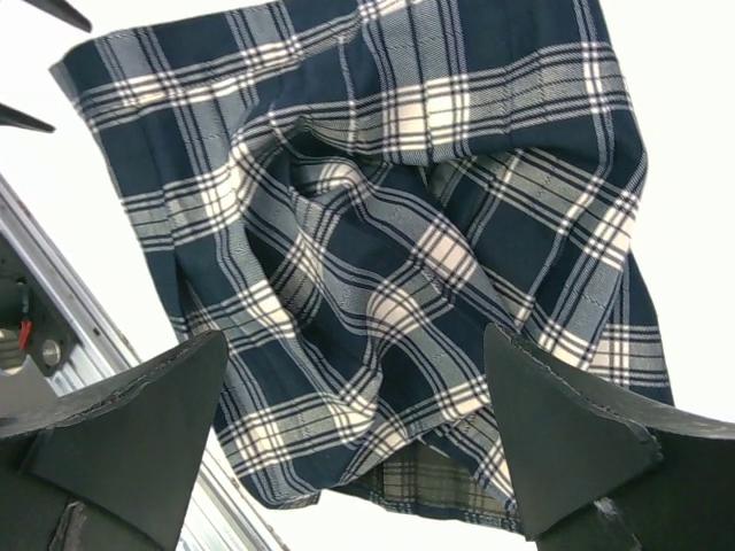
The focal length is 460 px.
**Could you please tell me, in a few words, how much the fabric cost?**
Sorry, the photo can't tell.

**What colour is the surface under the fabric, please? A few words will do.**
It is white.

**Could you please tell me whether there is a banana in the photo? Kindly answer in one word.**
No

**How far from the camera would you say the plaid cloth located at (402, 253) is? Report lengths in cm.**
26.4 centimeters

